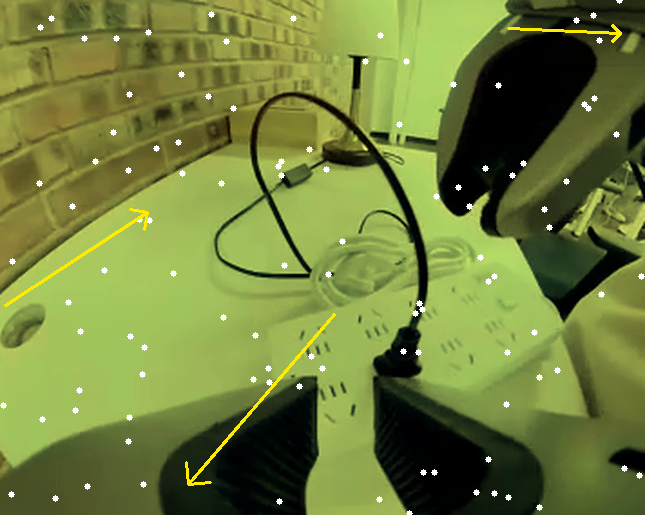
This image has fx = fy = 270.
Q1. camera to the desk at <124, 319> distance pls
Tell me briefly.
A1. Its depth is about 217 mm.

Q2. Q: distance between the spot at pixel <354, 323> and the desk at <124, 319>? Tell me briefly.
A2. Looks like 204 mm.

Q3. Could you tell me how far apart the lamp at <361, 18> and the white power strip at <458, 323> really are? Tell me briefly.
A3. Best guess: 493 mm.

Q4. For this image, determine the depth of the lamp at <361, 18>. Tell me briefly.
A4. Approximately 370 mm.

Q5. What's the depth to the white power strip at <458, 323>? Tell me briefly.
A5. Roughly 189 mm.

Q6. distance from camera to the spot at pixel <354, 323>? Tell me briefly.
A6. The spot at pixel <354, 323> sits about 193 mm away.

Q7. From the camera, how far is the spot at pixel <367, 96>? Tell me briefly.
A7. Around 2880 mm.

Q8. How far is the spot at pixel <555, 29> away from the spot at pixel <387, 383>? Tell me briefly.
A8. Close to 176 mm.

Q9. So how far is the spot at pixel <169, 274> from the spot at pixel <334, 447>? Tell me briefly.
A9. About 230 mm, straight-line.

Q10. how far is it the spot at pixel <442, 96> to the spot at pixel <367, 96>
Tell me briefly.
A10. I get 994 mm.

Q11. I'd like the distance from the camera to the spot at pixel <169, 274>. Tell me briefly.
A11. Approximately 268 mm.

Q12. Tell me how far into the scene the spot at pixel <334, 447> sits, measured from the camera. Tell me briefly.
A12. Estimated at 134 mm.

